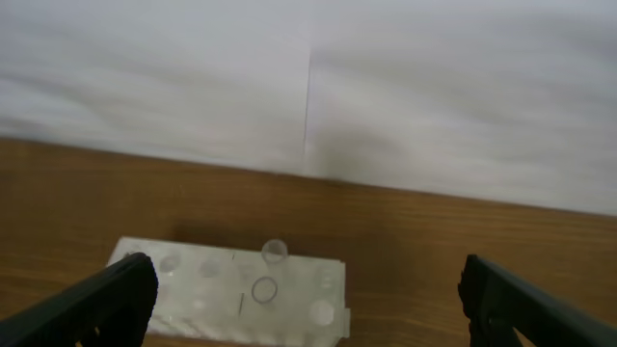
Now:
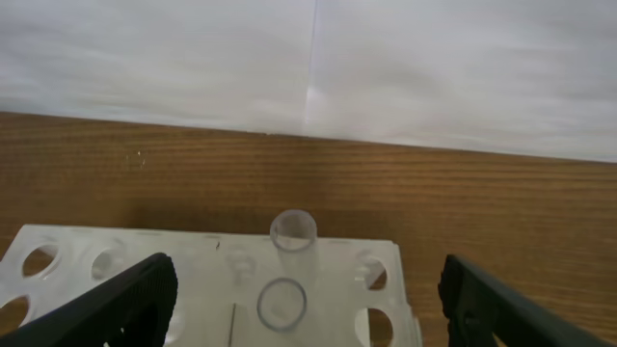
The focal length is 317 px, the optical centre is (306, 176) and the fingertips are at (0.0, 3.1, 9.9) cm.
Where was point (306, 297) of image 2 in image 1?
[277, 288]
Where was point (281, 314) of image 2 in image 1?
[263, 296]
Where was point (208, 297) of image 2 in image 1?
[225, 287]
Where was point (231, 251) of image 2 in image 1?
[241, 261]
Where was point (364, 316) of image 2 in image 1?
[318, 305]
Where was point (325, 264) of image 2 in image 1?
[294, 272]
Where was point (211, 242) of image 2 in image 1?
[229, 254]
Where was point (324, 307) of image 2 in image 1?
[292, 297]
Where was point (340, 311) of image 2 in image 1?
[302, 300]
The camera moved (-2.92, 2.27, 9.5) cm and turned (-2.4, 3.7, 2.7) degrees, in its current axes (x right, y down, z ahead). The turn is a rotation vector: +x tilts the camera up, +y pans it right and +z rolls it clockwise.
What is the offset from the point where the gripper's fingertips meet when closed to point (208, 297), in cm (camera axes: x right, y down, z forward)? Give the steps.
Match in image 1: (225, 287)
Lens distortion: small
With the camera's turn undone = (225, 287) rotated by (2.4, -3.7, -2.7) degrees = (209, 278)
Shift in y = 278 - 297 = -19 px
Pixels from centre = 278 - 176 = 102 px
Depth = (focal length * move down - pixels from centre * move ahead) / shift = (317 * 2.27 - 102 * 9.5) / (-19) = (719.59 - 969) / (-19) = -249.41 / (-19) = 13.1 cm
Right of the camera = (x - centre x) * depth / focal length = (208 - 306) * 13.1 / 317 = -4.0 cm
Down from the camera = (y - centre y) * depth / focal length = (297 - 176) * 13.1 / 317 = 5.0 cm
From the fingertips = (right, down, depth) - fingertips = (-4.0, 5.0, 13.1) - (0.0, 3.1, 9.9) = (-4.0, 1.9, 3.2) cm
Would the fingertips close on that exact spot? no
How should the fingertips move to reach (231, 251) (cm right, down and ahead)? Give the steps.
Match in image 1: (241, 261)
Lens distortion: small
With the camera's turn undone = (241, 261) rotated by (2.4, -3.7, -2.7) degrees = (224, 252)
Shift in x = 224 - 231 = -7 px, too small to triangulate
Depth by eye ~ 14.9 cm
Right of the camera = (x - centre x) * depth / focal length = (231 - 306) * 14.9 / 317 = -3.5 cm
Down from the camera = (y - centre y) * depth / focal length = (251 - 176) * 14.9 / 317 = 3.5 cm
From the fingertips = (right, down, depth) - fingertips = (-3.5, 3.5, 14.9) - (0.0, 3.1, 9.9) = (-3.5, 0.4, 5.0) cm
Would the fingertips close on that exact spot? no
